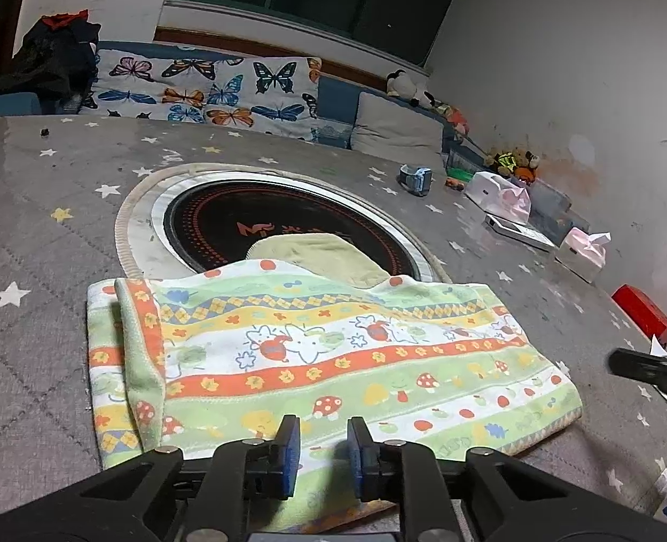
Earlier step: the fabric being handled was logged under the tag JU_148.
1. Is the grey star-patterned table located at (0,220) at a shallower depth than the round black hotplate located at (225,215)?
yes
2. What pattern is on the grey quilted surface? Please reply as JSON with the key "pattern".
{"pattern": "scattered stars"}
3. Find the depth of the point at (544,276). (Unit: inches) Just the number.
20.7
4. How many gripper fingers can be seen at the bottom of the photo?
There are two gripper fingers.
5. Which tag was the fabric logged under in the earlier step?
The fabric was logged under the tag JU_148.
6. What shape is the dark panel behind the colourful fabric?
Round, like a disc
